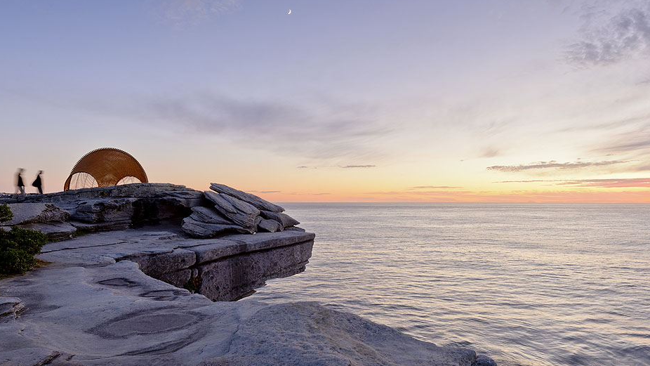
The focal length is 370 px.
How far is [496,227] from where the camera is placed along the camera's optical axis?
55.5 meters

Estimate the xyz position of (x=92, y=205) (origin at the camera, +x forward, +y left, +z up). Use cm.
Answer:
(1483, 876, -89)

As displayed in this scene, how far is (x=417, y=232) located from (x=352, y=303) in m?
34.1

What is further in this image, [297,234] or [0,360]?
[297,234]

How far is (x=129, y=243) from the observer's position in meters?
12.5

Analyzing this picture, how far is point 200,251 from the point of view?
11.8 meters

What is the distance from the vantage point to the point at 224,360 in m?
3.43

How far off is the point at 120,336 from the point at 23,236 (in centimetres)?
622

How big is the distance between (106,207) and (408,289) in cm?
1281

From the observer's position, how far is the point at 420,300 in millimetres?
14296

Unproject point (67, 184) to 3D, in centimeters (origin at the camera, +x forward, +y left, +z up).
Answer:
(2306, 1497, -13)

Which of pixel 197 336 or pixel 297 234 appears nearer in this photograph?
pixel 197 336

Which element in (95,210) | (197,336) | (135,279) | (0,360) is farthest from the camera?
(95,210)

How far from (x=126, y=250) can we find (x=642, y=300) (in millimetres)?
18795

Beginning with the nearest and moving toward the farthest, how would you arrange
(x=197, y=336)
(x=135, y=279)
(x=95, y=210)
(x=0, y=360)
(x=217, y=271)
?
(x=0, y=360) → (x=197, y=336) → (x=135, y=279) → (x=217, y=271) → (x=95, y=210)

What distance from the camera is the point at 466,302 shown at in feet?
45.2

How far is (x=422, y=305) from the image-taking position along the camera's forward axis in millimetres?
13636

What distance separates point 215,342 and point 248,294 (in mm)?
10057

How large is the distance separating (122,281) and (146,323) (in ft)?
10.6

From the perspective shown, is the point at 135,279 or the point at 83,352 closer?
the point at 83,352

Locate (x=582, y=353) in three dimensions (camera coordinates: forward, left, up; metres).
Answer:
(9.06, -6.80, -4.50)

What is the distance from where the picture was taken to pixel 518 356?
8.93m

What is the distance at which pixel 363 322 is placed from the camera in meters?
4.87
